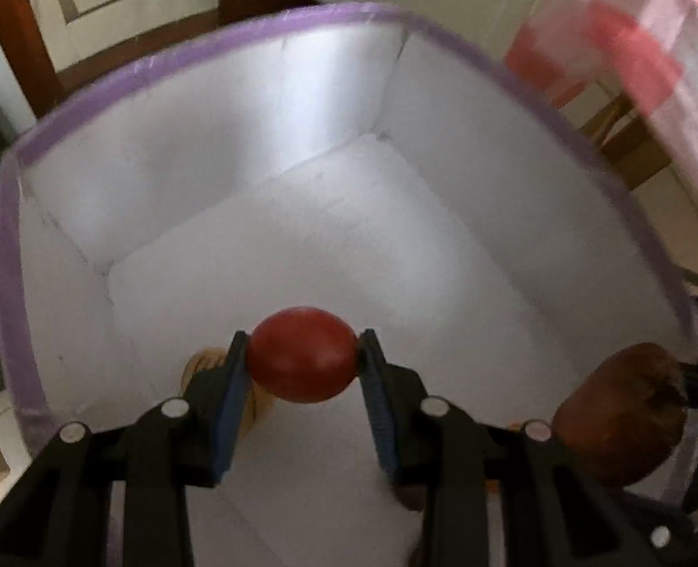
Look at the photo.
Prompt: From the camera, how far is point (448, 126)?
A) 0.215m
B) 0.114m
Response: A) 0.215m

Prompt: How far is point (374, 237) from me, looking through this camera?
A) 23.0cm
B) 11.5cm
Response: A) 23.0cm

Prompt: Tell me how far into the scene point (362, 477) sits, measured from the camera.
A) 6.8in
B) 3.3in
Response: A) 6.8in

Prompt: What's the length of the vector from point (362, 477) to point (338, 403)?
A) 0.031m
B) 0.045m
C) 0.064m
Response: B) 0.045m

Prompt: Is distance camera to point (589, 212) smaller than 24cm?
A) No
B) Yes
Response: B) Yes

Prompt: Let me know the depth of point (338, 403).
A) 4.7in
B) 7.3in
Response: B) 7.3in

